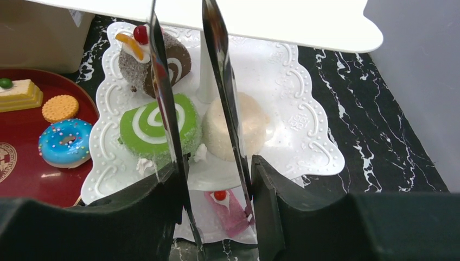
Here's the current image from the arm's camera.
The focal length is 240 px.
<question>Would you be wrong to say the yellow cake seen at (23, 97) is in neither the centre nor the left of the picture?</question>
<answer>yes</answer>
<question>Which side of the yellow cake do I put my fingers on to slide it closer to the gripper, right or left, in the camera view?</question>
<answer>left</answer>
